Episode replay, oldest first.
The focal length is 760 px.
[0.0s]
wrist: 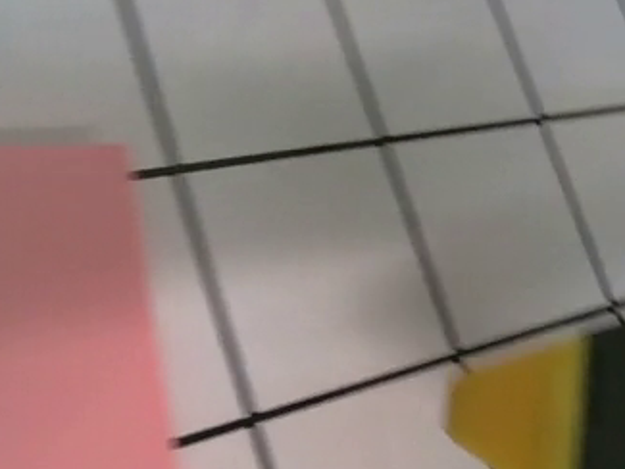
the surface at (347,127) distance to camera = 34 cm
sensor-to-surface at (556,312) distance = 36 cm
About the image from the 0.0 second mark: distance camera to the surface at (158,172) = 29 cm
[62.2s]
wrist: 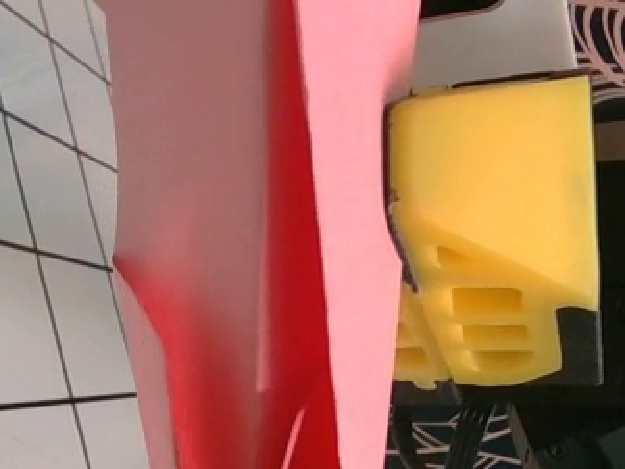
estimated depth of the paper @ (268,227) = 7 cm
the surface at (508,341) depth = 12 cm
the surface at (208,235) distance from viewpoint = 7 cm
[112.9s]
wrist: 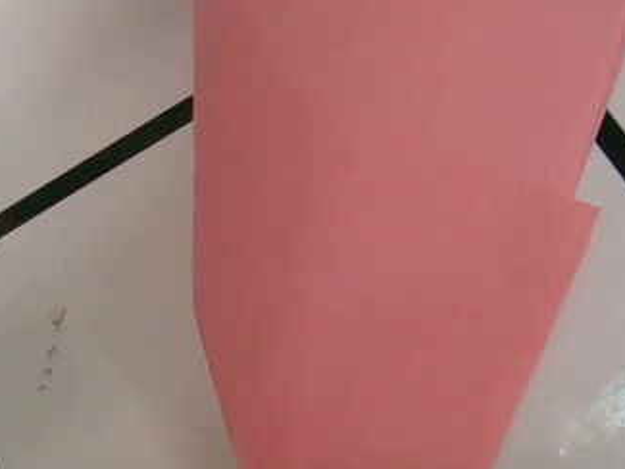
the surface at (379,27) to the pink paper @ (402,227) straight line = 3 cm
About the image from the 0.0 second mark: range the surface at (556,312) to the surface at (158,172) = 20 cm
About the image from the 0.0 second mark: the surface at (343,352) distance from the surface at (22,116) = 15 cm
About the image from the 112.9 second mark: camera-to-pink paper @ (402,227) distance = 10 cm
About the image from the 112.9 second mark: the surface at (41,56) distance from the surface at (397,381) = 8 cm
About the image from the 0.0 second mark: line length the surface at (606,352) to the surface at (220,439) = 16 cm
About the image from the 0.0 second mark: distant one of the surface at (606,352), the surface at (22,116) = The surface at (22,116)
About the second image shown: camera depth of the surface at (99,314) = 54 cm
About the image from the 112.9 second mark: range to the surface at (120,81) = 12 cm
